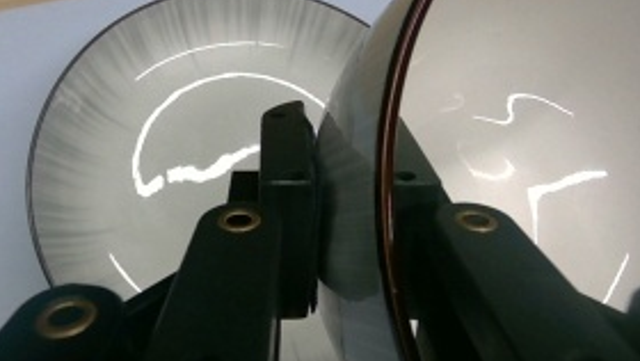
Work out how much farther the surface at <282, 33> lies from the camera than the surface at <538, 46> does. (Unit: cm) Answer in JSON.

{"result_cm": 12.1}

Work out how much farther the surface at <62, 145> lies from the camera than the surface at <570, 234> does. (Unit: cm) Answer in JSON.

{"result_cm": 6.3}

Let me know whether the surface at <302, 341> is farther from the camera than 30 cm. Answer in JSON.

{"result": false}

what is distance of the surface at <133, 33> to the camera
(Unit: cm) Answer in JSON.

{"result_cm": 20.8}

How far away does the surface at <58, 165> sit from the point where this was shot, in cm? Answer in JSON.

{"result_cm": 18.4}

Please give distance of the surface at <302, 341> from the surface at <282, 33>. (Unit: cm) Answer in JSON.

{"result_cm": 14.1}

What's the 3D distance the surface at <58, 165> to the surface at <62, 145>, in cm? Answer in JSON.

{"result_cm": 0.9}

